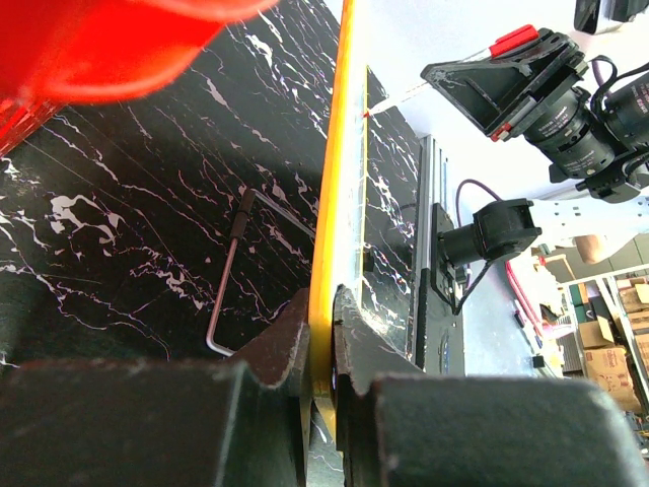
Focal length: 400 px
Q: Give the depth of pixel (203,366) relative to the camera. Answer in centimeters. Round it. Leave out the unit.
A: 3
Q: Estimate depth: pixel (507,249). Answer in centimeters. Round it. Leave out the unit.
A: 61
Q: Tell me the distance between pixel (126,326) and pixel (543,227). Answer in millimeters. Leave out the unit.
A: 564
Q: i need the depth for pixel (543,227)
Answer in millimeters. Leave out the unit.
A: 581
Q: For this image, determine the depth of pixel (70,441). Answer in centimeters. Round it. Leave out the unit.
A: 3
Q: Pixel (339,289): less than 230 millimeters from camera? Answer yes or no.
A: Yes.
